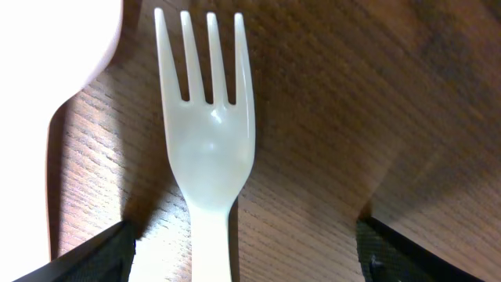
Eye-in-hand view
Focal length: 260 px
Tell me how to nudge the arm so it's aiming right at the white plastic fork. left 12mm, up 42mm
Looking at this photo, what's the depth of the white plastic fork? 76mm
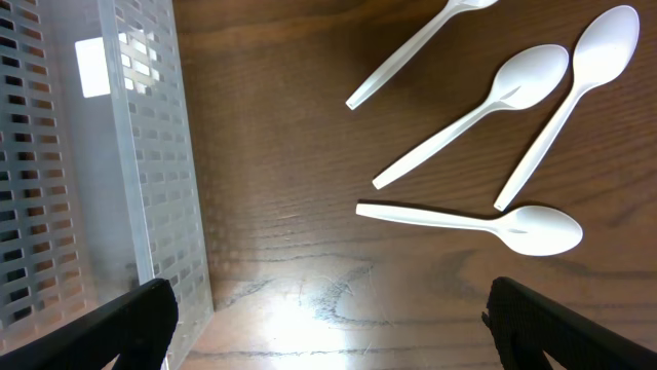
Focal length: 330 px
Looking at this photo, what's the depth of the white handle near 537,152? 242mm
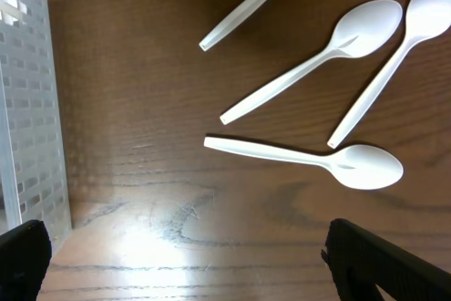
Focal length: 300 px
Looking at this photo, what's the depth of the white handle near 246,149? 250mm
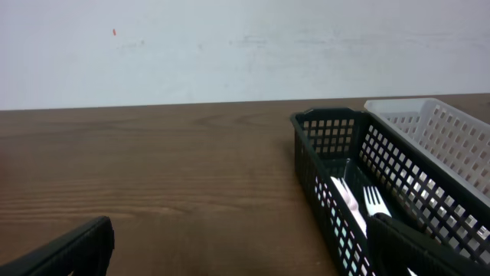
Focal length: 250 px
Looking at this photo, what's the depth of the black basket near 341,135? 390mm
